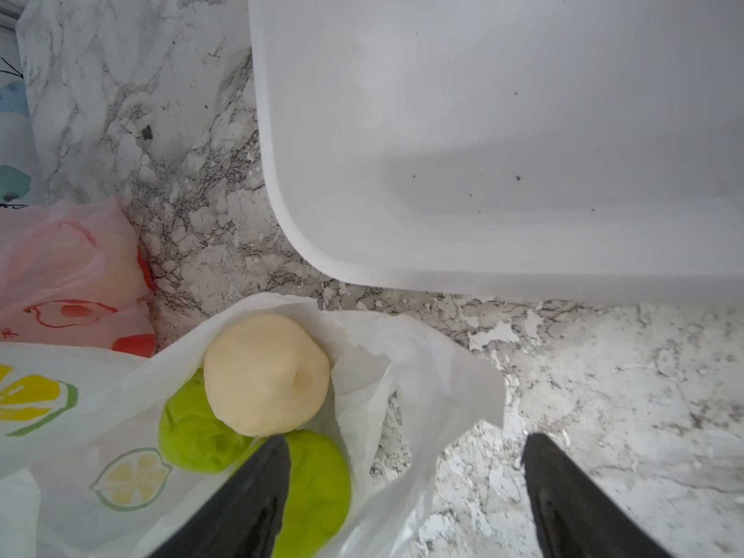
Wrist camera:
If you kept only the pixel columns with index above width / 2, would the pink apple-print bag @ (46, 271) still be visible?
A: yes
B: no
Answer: B
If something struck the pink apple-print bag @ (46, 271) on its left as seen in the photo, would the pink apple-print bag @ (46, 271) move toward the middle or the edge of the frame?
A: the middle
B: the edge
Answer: A
